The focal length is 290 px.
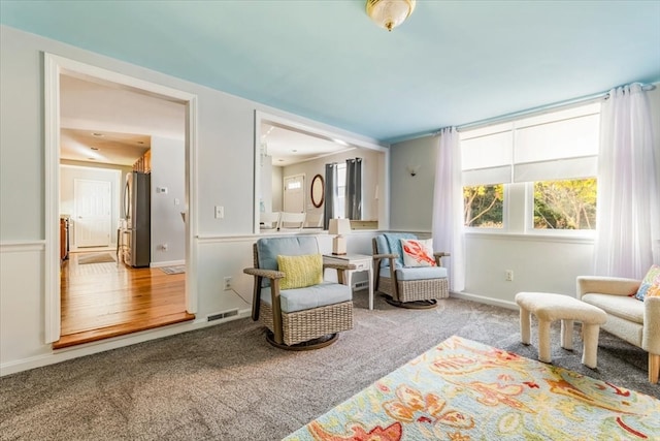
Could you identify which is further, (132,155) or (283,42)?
(132,155)

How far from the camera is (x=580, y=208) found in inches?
127

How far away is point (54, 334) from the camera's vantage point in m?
2.09

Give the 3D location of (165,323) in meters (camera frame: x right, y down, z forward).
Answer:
(-1.49, 0.93, 2.60)

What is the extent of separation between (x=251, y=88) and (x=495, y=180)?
317 cm

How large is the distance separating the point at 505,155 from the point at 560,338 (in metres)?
2.19

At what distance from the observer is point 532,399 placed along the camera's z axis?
1.72m

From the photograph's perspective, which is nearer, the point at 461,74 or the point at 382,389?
the point at 382,389

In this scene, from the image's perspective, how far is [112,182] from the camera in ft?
26.8

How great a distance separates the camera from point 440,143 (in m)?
4.08

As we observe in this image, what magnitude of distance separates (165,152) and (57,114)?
3770 millimetres

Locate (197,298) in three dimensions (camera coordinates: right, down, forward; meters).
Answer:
(-1.30, 0.77, 2.80)

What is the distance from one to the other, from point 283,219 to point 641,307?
3.87 metres

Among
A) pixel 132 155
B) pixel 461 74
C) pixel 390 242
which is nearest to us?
pixel 461 74

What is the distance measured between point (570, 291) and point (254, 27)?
3.99 metres

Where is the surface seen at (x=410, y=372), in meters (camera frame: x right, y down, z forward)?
(0.57, 1.07, 2.03)

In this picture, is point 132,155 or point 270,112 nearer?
point 270,112

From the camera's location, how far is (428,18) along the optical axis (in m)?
1.84

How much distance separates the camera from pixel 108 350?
2.31m

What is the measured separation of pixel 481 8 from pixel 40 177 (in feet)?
10.4

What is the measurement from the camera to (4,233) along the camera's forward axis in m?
1.95

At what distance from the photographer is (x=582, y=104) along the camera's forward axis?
10.2ft

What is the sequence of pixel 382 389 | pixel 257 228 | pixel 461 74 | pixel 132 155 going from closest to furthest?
pixel 382 389 → pixel 461 74 → pixel 257 228 → pixel 132 155
